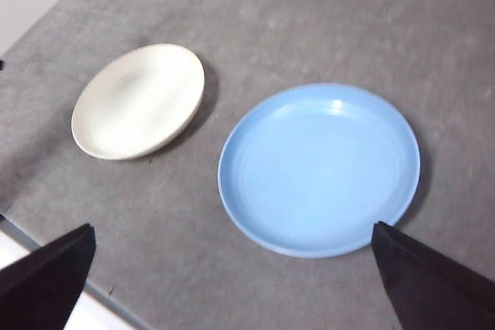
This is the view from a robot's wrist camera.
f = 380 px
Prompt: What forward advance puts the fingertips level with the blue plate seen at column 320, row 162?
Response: Approximately 26.1cm.

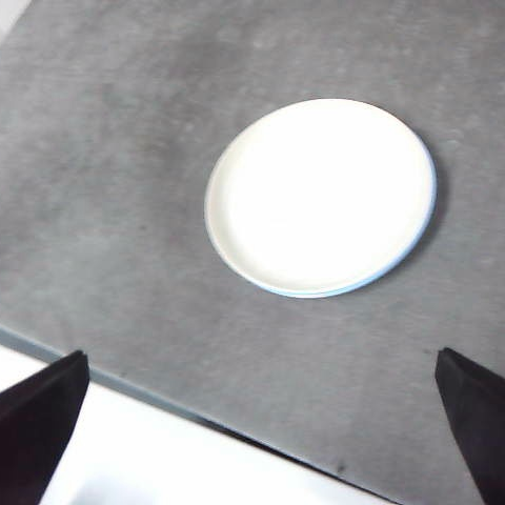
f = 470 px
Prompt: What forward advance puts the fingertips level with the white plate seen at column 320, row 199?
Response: Approximately 33.5cm.

